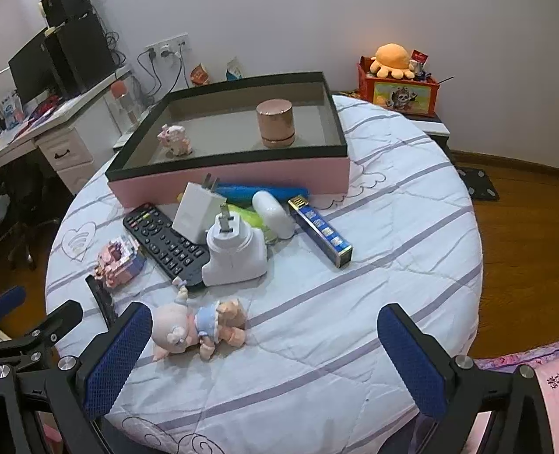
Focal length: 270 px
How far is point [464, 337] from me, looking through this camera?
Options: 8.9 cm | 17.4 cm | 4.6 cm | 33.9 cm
17.4 cm
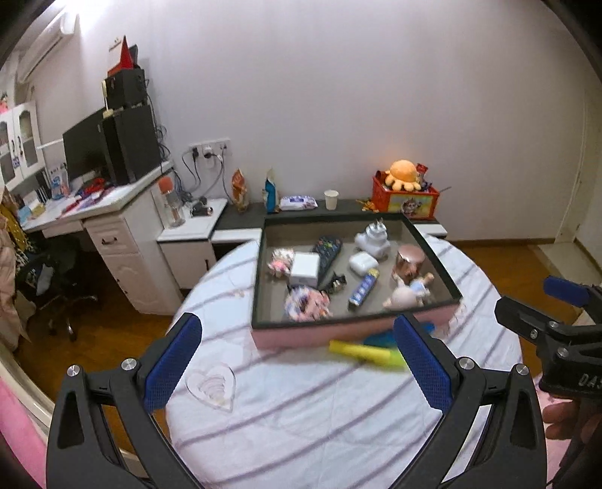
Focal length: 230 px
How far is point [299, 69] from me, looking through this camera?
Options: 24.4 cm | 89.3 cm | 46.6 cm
89.3 cm
